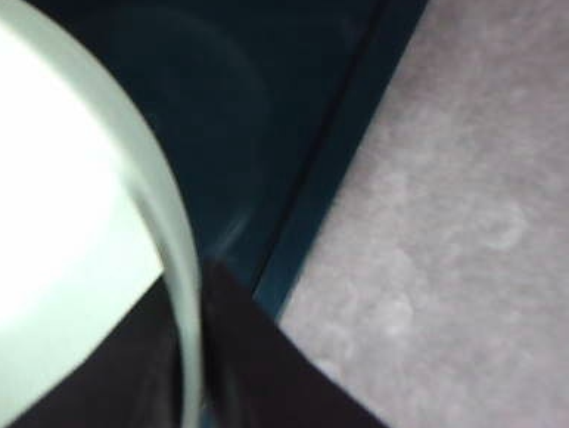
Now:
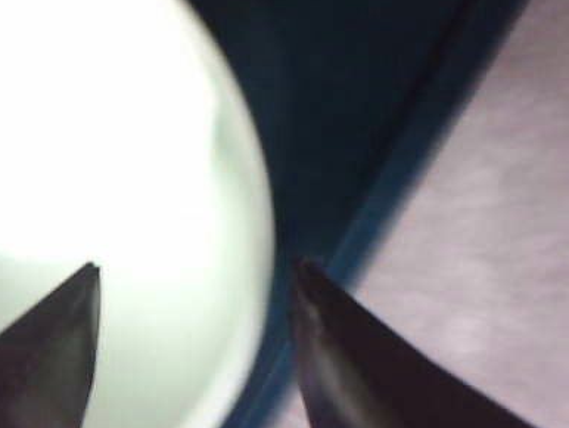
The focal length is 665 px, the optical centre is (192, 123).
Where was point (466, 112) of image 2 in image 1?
[379, 125]
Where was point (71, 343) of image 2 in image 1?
on the gripper
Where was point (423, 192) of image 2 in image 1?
[352, 191]
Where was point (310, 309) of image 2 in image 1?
on the gripper
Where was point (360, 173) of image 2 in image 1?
[299, 176]
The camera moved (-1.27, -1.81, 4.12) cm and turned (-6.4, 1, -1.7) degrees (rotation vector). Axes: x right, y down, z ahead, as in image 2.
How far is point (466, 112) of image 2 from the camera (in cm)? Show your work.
Match in image 1: (379, 125)
Lens distortion: small
Without the rotation = (379, 125) rotated by (6.4, -1, 1.7) degrees = (368, 56)
Shift in x = 368 - 466 = -98 px
Pixels from centre = 368 - 192 = 176 px
Depth = (focal length · move right - pixels from centre · move ahead) / shift = (665 · (-1.27) - 176 · 4.12) / (-98) = (-844.55 - 725.12) / (-98) = -1569.67 / (-98) = 16.0 cm
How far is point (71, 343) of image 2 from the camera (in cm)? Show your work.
Match in image 1: it moves with the camera, so can't triangulate
Estimated depth ≈ 9.9 cm
